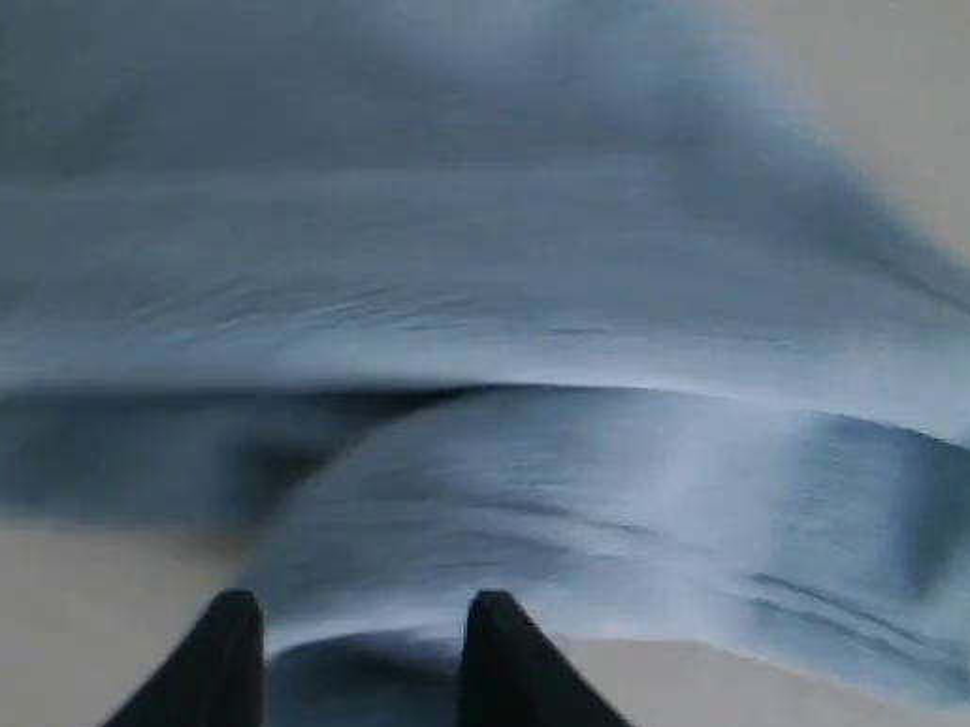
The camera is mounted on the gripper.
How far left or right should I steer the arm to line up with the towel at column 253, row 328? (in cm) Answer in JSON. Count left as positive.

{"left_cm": 2.4}

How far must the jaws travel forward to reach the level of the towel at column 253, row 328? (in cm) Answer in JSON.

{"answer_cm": 8.7}

